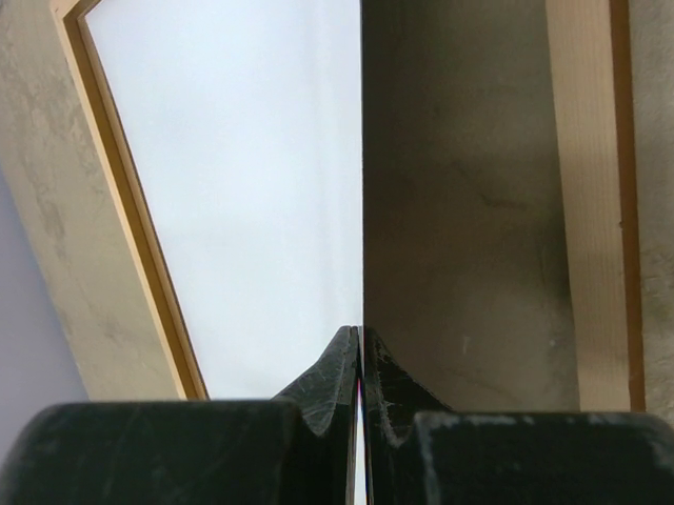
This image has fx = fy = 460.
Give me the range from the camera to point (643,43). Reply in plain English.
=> Point (643,43) appears at a camera distance of 11.6 cm.
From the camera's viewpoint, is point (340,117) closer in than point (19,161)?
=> Yes
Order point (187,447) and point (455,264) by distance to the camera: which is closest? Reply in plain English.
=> Between point (455,264) and point (187,447), the nearer to the camera turns out to be point (187,447).
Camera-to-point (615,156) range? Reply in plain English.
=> The depth of point (615,156) is 11.5 cm.
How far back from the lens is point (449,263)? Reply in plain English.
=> The depth at point (449,263) is 18.1 cm.
